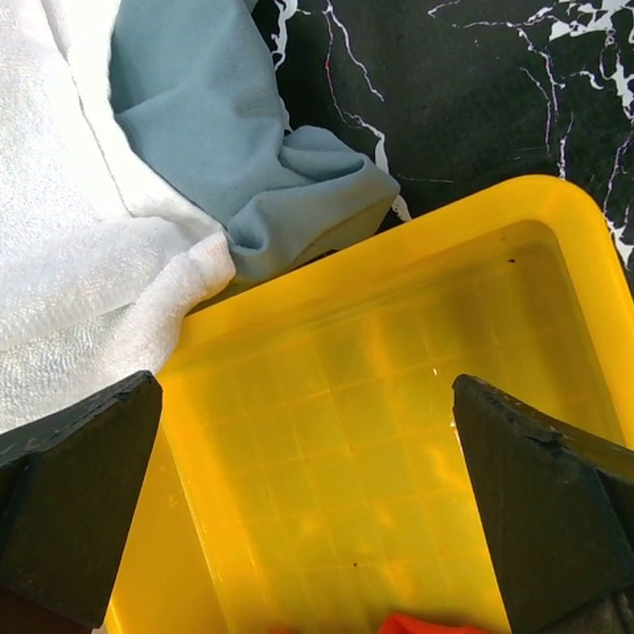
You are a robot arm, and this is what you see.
In this photo, the way the bin seen at 484,211 must go, left or right, to reach the grey-green garment seen at 219,119 is left.
To sit at the horizontal centre of the frame, the white towel-like cloth seen at 8,225 should move right.
Compared with the white towel-like cloth seen at 8,225, the bin seen at 484,211 is, in distance from the camera, closer.
Looking at the image, the grey-green garment seen at 219,119 is positioned relative to the white towel-like cloth seen at 8,225 in this vertical direction: up.
